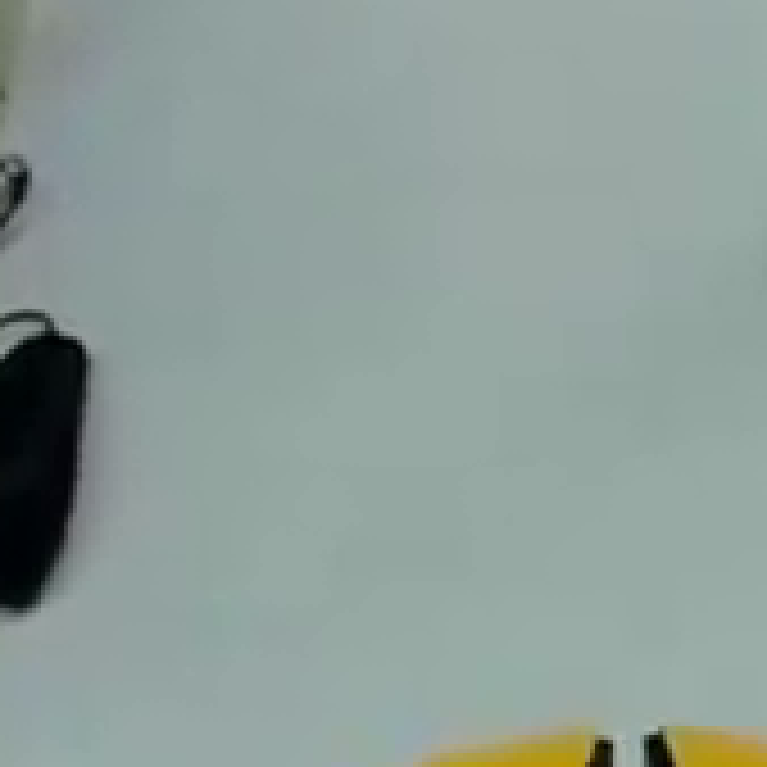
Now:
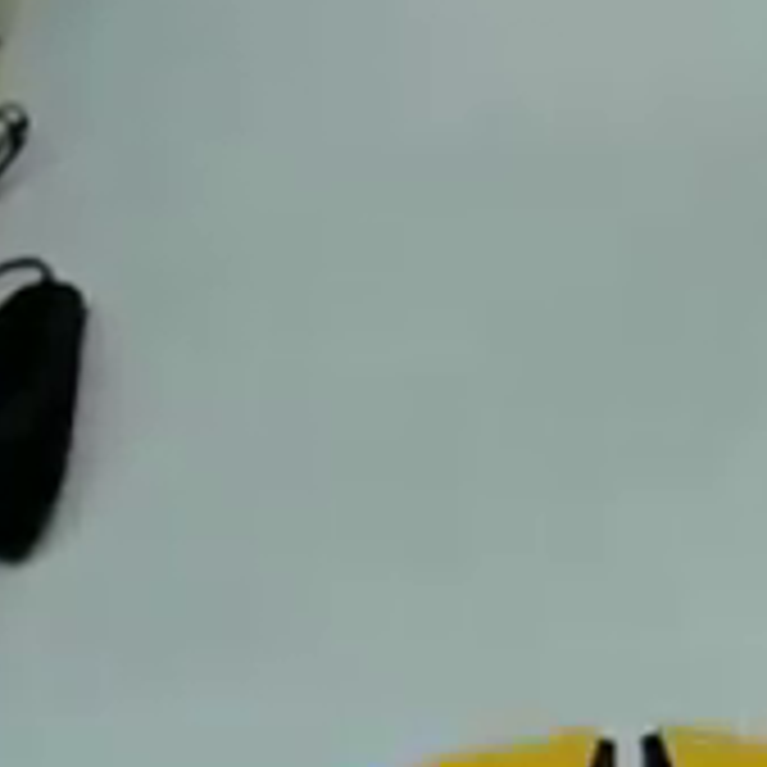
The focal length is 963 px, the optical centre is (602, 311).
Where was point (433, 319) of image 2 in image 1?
[433, 367]
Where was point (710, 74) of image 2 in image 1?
[703, 121]
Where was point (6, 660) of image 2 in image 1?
[14, 703]
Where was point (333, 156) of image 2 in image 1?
[333, 206]
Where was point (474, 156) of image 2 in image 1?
[471, 205]
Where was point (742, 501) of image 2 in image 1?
[739, 542]
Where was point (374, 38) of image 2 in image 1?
[372, 88]
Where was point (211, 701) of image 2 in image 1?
[216, 744]
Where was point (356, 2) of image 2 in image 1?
[354, 52]
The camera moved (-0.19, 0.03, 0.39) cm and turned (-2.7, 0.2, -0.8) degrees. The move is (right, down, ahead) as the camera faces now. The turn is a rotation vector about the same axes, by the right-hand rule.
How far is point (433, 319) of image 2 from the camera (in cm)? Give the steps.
Same point in image 1: (433, 367)
Lens distortion: small
With the camera's turn undone = (433, 367) rotated by (2.7, -0.2, 0.8) degrees = (429, 319)
Shift in x = 429 - 433 = -4 px, too small to triangulate
Depth ≈ 31.0 cm
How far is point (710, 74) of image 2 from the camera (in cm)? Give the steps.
Same point in image 1: (703, 121)
Lens distortion: small
With the camera's turn undone = (703, 121) rotated by (2.7, -0.2, 0.8) degrees = (704, 75)
Shift in x = 704 - 710 = -6 px, too small to triangulate
Depth ≈ 33.9 cm
